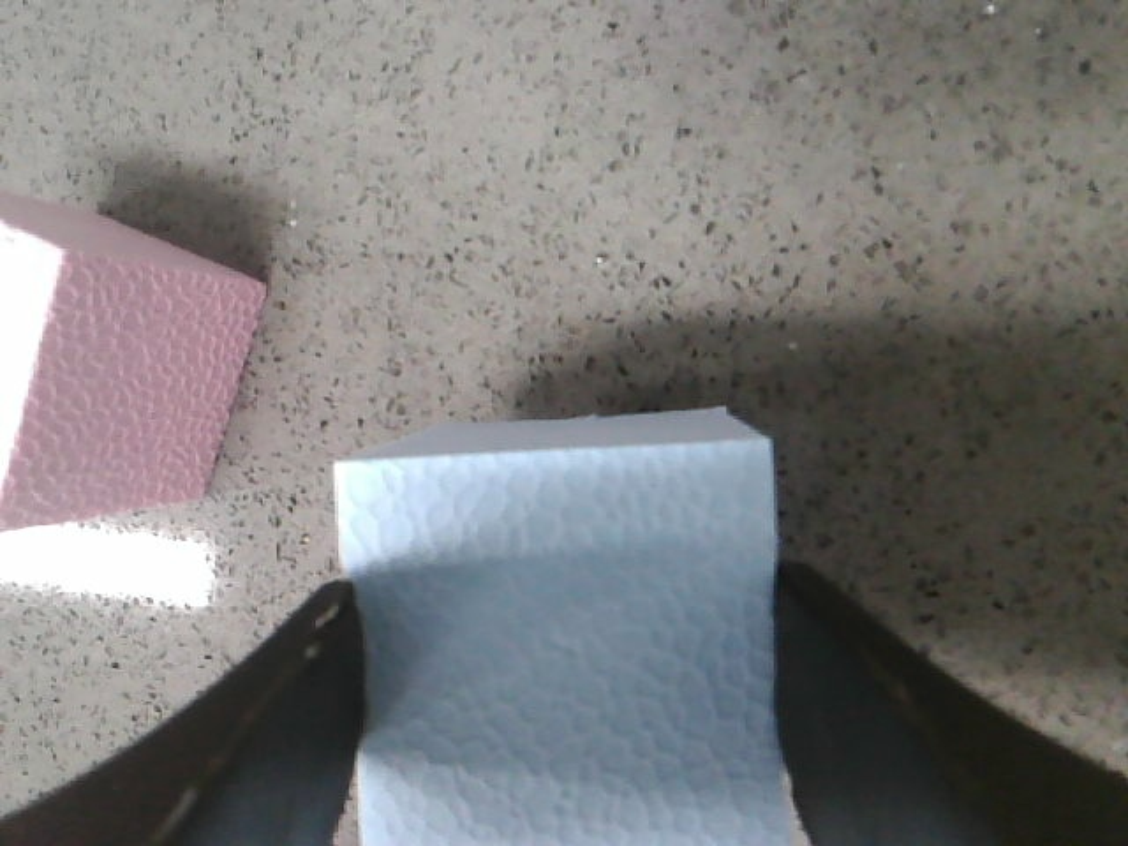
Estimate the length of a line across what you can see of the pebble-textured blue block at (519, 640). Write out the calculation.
Physical size ≈ 5.0 cm
Edge pixels: (369, 649), (773, 625)
Size in the image = √((773 - 369)² + (649 - 625)²) = 405 px
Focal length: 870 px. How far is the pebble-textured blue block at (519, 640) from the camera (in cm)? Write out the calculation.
Depth = focal length · physical size / size in the image = 870 · 5.0 / 405 = 10.7 cm
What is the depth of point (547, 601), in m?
0.107
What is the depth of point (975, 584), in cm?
16.9
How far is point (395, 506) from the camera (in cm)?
10.7
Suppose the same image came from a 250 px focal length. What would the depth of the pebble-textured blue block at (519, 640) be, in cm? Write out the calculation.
Depth = focal length · physical size / size in the image = 250 · 5.0 / 405 = 3.1 cm
